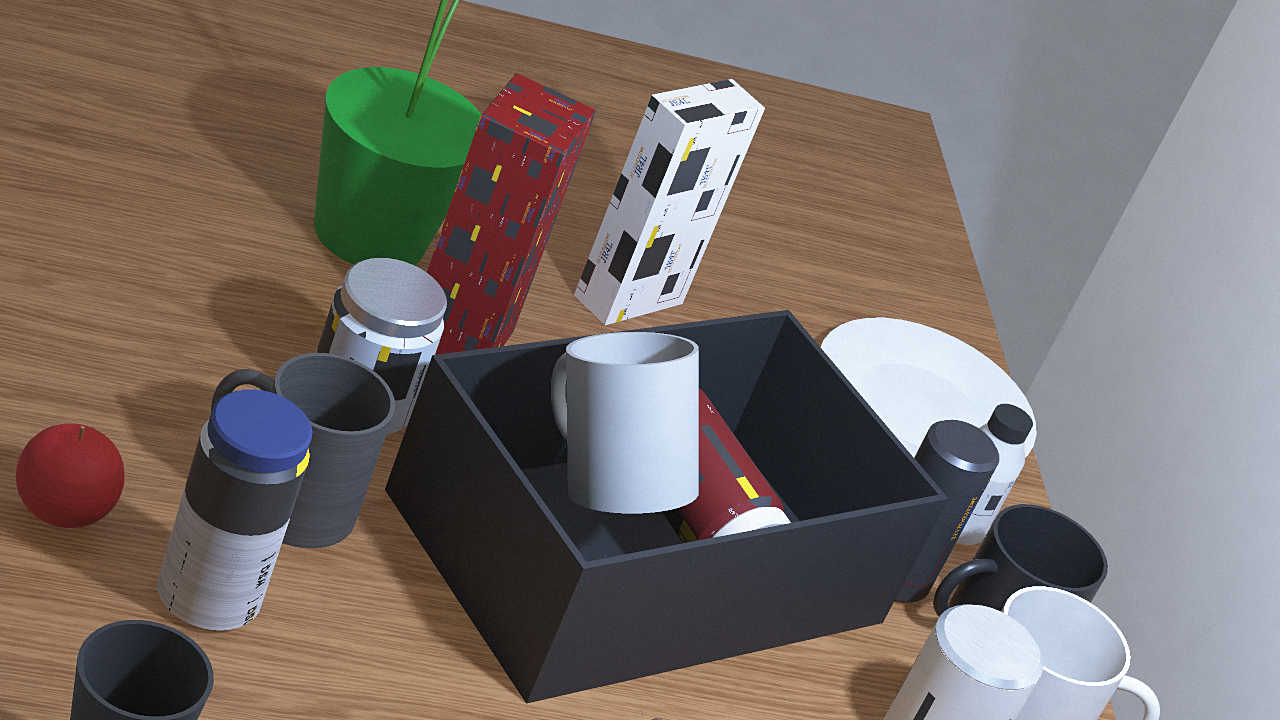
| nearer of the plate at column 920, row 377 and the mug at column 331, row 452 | mug |
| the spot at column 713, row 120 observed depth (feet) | 6.2 |
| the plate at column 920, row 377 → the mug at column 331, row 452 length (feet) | 2.0 |
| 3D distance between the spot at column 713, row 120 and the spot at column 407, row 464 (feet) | 1.2 |
